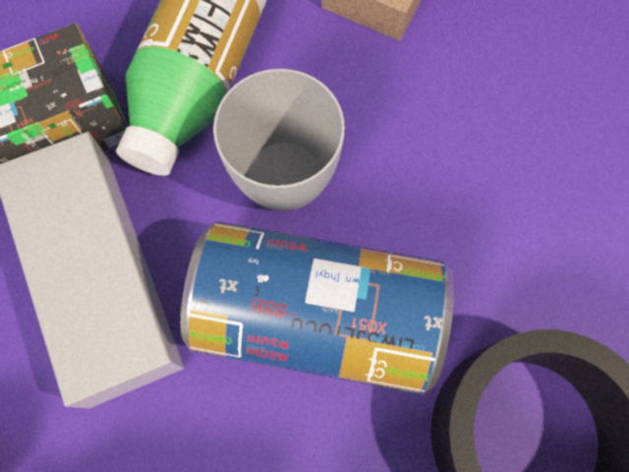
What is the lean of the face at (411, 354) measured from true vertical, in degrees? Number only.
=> 55
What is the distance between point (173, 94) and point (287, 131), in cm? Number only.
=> 7
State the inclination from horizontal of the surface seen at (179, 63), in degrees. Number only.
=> 14
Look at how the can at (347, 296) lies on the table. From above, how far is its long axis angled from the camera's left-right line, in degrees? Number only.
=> 10
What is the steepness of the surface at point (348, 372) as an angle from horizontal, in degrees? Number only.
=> 68
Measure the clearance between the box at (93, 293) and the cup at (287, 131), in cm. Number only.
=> 6
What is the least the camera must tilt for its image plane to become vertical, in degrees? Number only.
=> 73
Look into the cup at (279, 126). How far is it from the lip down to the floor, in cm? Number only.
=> 6
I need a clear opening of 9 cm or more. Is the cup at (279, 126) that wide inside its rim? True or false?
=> False
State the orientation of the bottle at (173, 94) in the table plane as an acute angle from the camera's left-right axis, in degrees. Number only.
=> 71
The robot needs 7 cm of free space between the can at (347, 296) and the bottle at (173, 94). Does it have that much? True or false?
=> False
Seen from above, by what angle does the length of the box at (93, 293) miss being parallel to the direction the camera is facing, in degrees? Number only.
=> 24
